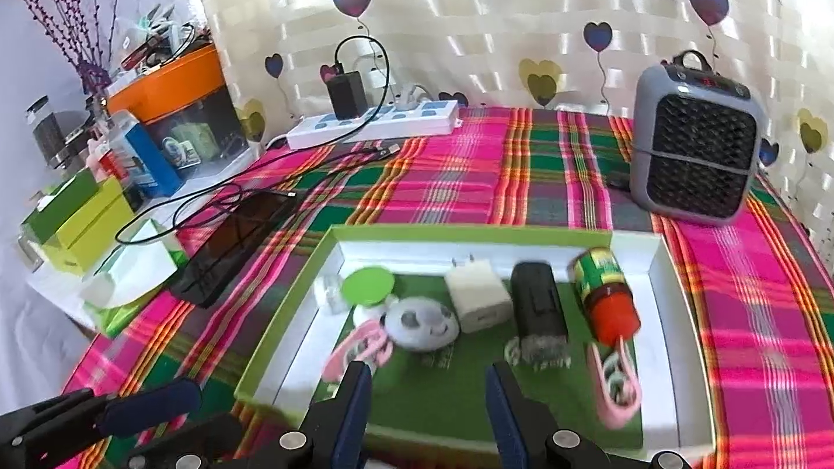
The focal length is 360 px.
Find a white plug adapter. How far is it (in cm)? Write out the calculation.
Position in the image: (478, 294)
Endpoints: (467, 262), (491, 327)
Apparent size = √((491 − 467)² + (327 − 262)²) = 69 px
Actual size ≈ 4.4 cm
Distance = focal length × actual size / apparent size = 360 × 4.4 / 69 = 23.0 cm
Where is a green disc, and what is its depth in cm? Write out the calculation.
Position in the image: (367, 288)
Endpoints: (346, 302), (389, 271)
Apparent size = √((389 − 346)² + (302 − 271)²) = 53 px
Actual size ≈ 3.3 cm
Distance = focal length × actual size / apparent size = 360 × 3.3 / 53 = 22.4 cm
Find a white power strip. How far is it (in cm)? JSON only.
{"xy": [376, 126], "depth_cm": 44.4}
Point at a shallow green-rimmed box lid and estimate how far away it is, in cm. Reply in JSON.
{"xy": [669, 332], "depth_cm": 17.8}
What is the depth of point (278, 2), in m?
0.416
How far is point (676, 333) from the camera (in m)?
0.170
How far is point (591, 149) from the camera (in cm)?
36.3
